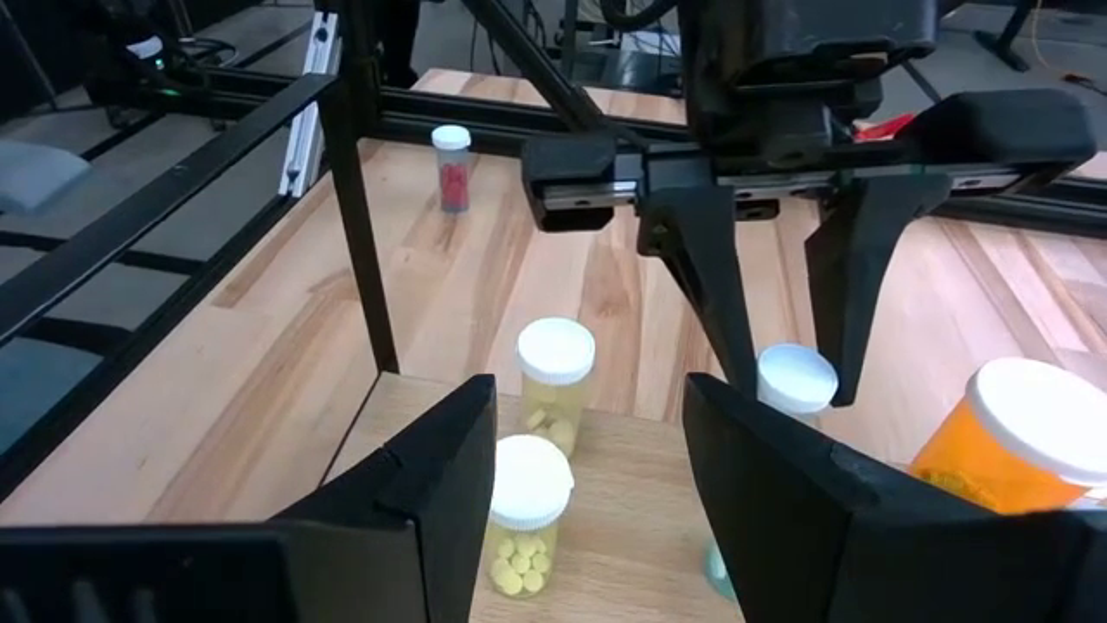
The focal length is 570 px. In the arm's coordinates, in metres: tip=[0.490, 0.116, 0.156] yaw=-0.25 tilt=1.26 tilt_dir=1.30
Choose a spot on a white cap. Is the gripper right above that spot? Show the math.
White cap: pixel (531, 485)
Where the gripper would land: below the image
Gap right in the image ≈ -0.012 m
Gap up in the image ≈ 0.015 m
Image right, in the arm's axes = (cos(yaw), sin(yaw)) = (cos(-0.25), sin(-0.25)) = (0.969, -0.247)
Image up, in the arm's axes = (-sin(yaw), cos(yaw)) = (0.247, 0.969)
Move = gap right · image right + gap up · image up = -0.012 · (0.969, -0.247) + 0.015 · (0.247, 0.969) = (-0.008, 0.017) m
Target = tip + move = (0.490, 0.116) + (-0.008, 0.017) = (0.482, 0.133) m
Distance to move = √((-0.008)² + 0.017²) = 0.019 m
Lined up (within 0.02 m)? 0.019 < 0.02, so yes
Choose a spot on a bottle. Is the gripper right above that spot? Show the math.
Bottle: pixel (556, 348)
Where the gripper would land: below the image
Gap right in the image ≈ -0.006 m
Gap up in the image ≈ 0.067 m
Image right, in the arm's axes = (cos(yaw), sin(yaw)) = (cos(-0.25), sin(-0.25)) = (0.969, -0.247)
Image up, in the arm's axes = (-sin(yaw), cos(yaw)) = (0.247, 0.969)
Move = gap right · image right + gap up · image up = -0.006 · (0.969, -0.247) + 0.067 · (0.247, 0.969) = (0.011, 0.066) m
Target = tip + move = (0.490, 0.116) + (0.011, 0.066) = (0.501, 0.182) m
Distance to move = √(0.011² + 0.066²) = 0.067 m
Lined up (within 0.02 m)? 0.067 ≥ 0.02, so no
